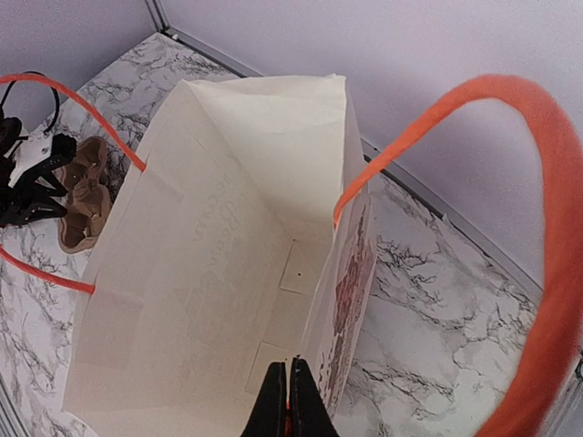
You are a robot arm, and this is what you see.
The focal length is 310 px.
The camera sees the point at 197,269 at a depth of 217 millimeters.
The point at 65,45 appears at a camera distance of 539 millimeters.
The estimated distance from the point at 212,52 to the point at 65,45 is 372 millimeters.
The distance from the camera to the point at 32,112 is 575 millimeters.
Between the point at 370,384 and the point at 148,96, the object deeper in the scene is the point at 148,96.
Of the pair the point at 212,52 and the point at 178,127, the one farther out is the point at 212,52.
